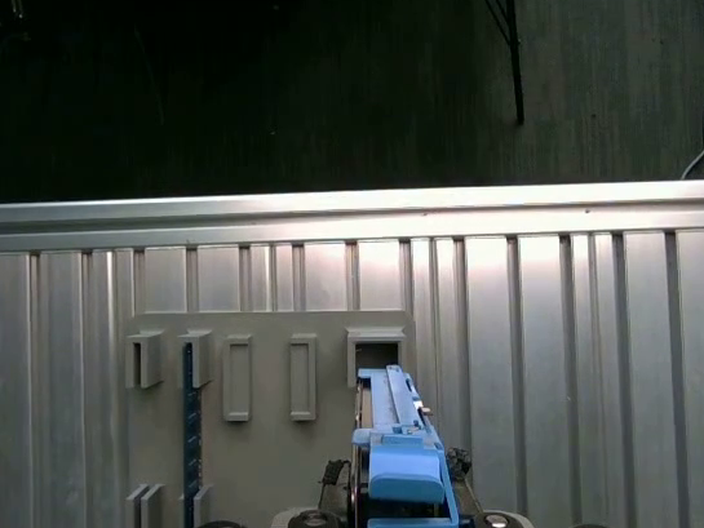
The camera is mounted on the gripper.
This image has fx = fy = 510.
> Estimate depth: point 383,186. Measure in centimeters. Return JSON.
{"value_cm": 119.7}
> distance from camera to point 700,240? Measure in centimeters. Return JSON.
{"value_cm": 37.3}
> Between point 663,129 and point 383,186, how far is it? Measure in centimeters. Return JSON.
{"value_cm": 67.3}
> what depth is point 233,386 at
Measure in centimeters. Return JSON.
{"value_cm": 36.2}
